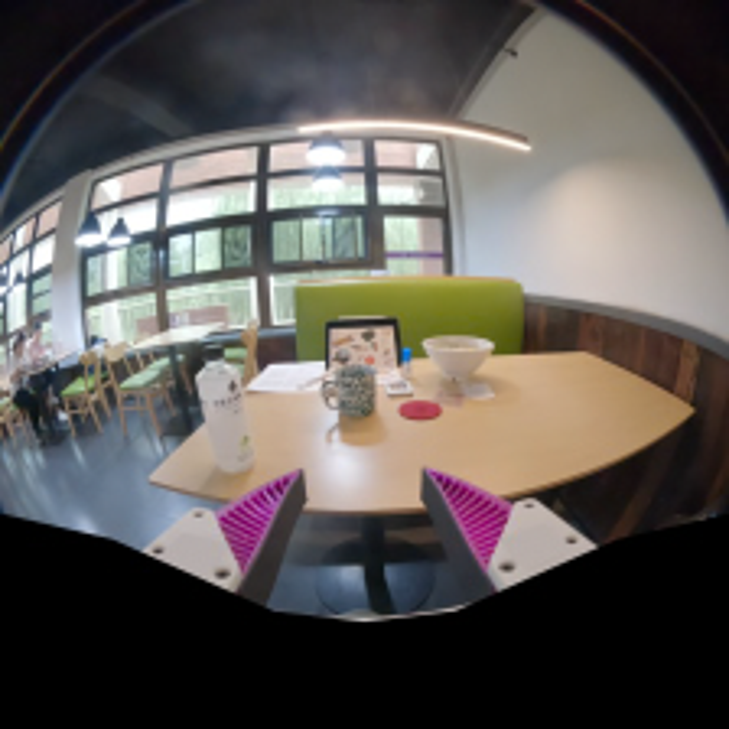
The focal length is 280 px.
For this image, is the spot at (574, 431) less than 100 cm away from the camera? Yes
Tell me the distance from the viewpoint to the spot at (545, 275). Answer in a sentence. The z-distance from the camera to the spot at (545, 275) is 152 cm.
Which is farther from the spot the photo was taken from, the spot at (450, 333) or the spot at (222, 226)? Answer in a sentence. Of the spot at (450, 333) and the spot at (222, 226), the more remote from the camera is the spot at (222, 226).
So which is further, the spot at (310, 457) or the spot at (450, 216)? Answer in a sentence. From the camera's viewpoint, the farther of the spot at (310, 457) and the spot at (450, 216) is the spot at (450, 216).
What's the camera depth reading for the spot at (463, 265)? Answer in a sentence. The depth of the spot at (463, 265) is 300 cm.
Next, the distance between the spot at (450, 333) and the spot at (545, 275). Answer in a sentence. The segment joining the spot at (450, 333) and the spot at (545, 275) has a length of 81 cm.
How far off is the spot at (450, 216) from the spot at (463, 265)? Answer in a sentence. The estimated distance from the spot at (450, 216) to the spot at (463, 265) is 66 cm.
